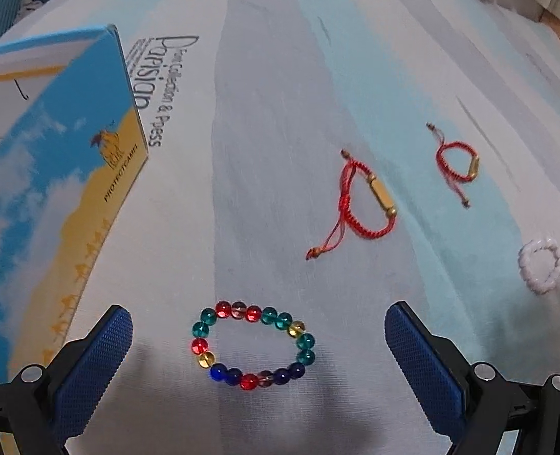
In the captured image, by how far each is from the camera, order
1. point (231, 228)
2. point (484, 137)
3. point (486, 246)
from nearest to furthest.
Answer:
point (231, 228)
point (486, 246)
point (484, 137)

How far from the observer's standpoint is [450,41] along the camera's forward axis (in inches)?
21.39

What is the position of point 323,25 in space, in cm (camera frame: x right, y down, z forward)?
(8.1, -34.7, 46.2)

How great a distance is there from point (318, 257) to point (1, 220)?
0.620ft

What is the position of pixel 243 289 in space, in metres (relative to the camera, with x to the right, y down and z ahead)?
(-0.023, 0.040, 0.196)

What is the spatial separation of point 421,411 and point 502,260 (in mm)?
157

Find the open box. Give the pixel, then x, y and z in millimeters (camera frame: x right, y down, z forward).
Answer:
(20,213), at (-118, -6, 108)

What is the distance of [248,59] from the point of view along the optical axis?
0.361 metres

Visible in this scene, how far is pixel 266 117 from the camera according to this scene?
0.960ft

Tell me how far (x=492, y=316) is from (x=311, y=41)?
0.428 meters

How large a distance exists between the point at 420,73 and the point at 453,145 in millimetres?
178

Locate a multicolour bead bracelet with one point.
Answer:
(252,351)

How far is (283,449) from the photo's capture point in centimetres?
14.7

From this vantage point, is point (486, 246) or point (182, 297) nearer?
point (182, 297)

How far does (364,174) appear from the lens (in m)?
0.259

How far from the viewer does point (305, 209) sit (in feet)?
0.769

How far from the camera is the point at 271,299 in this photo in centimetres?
19.5

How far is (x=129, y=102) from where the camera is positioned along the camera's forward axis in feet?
0.611

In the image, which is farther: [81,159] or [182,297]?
[182,297]
